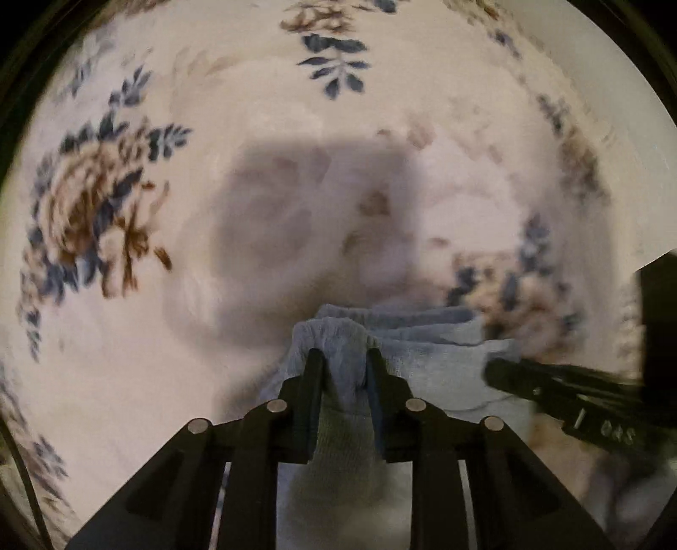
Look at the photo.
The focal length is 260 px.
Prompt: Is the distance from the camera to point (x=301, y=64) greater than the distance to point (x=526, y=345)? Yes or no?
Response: No

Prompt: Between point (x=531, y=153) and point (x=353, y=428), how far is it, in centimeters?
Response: 26

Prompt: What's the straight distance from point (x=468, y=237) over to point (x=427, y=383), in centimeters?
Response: 9

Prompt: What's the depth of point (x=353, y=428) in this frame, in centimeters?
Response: 12

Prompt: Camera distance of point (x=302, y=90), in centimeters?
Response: 13

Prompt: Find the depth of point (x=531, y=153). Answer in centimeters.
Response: 16

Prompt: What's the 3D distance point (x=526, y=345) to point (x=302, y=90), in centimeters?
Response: 24

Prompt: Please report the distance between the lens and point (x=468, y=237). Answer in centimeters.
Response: 15

